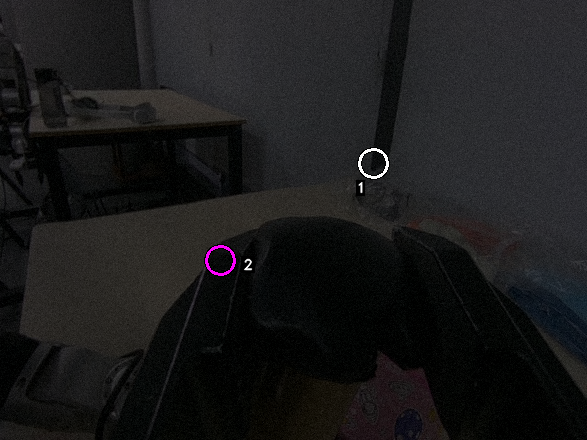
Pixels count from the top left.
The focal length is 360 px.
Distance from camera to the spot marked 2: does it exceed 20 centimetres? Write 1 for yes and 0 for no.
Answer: 0
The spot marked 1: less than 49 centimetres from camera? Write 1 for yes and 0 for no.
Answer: 0
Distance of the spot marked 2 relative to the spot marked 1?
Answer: ~116.9 centimetres
